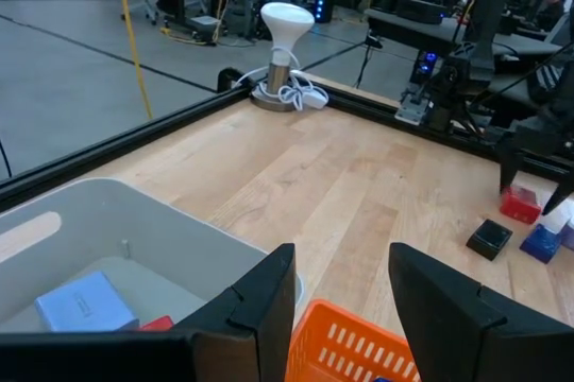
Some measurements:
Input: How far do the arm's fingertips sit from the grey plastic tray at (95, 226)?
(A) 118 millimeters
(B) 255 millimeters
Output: (B)
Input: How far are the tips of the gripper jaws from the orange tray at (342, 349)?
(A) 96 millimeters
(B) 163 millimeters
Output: (B)
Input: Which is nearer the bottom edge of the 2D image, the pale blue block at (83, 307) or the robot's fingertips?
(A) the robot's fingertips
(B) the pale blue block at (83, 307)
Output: (B)
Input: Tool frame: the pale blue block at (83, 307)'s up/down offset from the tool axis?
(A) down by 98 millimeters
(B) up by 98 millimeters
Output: (A)
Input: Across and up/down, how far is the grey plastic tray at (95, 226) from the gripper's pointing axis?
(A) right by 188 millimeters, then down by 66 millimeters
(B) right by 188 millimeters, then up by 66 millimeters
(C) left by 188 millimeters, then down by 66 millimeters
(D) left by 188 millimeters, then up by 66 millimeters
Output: (C)
